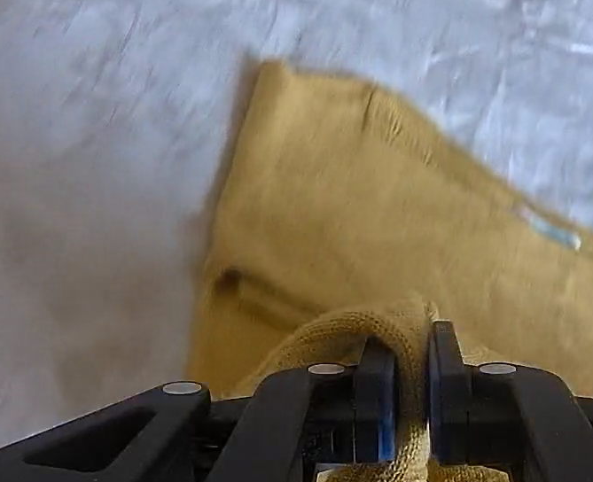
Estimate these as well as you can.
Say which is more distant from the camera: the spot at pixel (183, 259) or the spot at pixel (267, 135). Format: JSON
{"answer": "spot at pixel (267, 135)"}
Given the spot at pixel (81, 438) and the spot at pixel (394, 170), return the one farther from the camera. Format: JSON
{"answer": "spot at pixel (394, 170)"}
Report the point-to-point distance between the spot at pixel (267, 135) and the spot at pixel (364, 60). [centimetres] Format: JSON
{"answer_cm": 10.6}
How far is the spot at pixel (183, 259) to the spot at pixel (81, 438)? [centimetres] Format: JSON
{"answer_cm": 21.4}
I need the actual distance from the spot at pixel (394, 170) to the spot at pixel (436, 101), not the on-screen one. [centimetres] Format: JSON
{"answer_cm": 8.0}
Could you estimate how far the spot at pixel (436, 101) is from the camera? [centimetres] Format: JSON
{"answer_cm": 42.5}
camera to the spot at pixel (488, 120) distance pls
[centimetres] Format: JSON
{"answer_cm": 43.8}
